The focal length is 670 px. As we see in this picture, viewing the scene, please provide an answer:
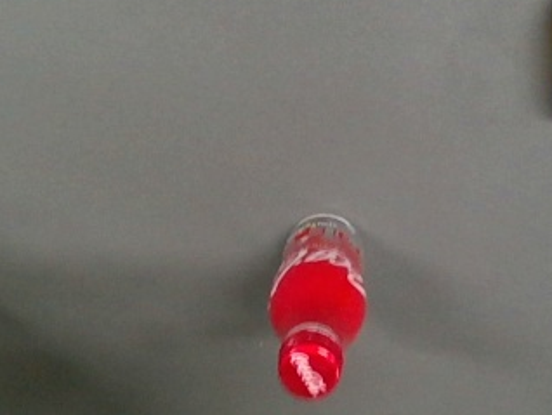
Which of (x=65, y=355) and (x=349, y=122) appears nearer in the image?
(x=349, y=122)

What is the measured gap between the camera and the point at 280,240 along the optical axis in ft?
1.52

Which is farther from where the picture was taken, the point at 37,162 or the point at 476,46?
the point at 37,162

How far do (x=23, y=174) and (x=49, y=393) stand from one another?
165 millimetres

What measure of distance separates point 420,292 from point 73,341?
254mm

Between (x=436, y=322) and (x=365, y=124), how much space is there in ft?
0.49

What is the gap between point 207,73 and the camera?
0.44 m

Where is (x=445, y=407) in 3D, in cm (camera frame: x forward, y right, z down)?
(48.3, 12.6, 14.9)

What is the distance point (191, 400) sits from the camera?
49.7cm

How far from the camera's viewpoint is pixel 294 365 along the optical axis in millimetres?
288

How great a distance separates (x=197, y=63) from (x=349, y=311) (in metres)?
0.20

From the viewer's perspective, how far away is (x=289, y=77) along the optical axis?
0.44m

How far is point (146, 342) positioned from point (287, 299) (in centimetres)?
18.9

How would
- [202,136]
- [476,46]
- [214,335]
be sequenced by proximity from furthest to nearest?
[214,335]
[202,136]
[476,46]

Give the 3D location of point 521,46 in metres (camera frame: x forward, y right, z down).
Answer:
(0.423, 0.157, -0.103)

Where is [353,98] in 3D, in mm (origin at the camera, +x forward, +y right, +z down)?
(439, 51, -71)

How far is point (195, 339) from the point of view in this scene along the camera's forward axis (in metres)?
0.49

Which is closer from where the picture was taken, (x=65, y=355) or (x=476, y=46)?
(x=476, y=46)

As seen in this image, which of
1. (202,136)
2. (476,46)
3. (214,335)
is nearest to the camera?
(476,46)

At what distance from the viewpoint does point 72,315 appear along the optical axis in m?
0.49

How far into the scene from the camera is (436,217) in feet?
1.48

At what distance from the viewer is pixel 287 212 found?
460mm

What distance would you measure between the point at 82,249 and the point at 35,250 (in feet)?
0.11
